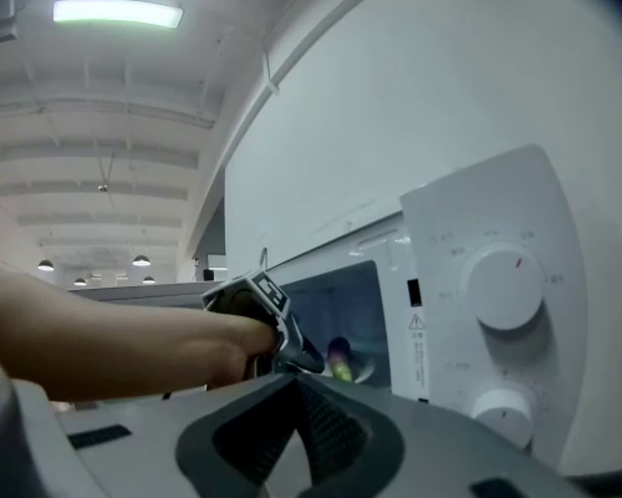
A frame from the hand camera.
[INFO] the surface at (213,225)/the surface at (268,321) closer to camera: The surface at (268,321).
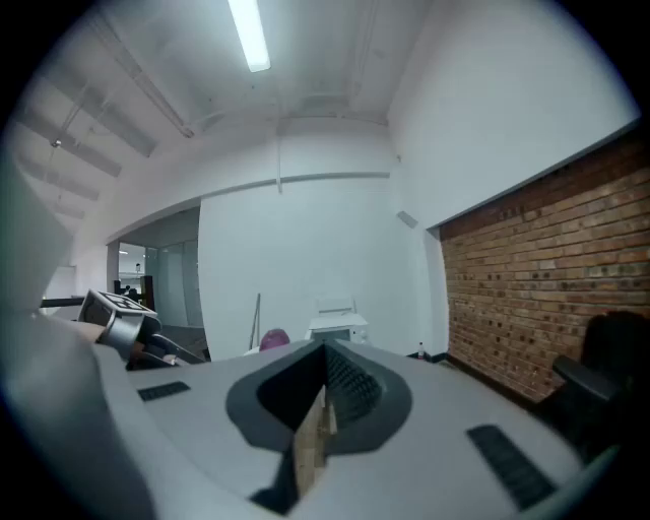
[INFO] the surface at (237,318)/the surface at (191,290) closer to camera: The surface at (237,318).
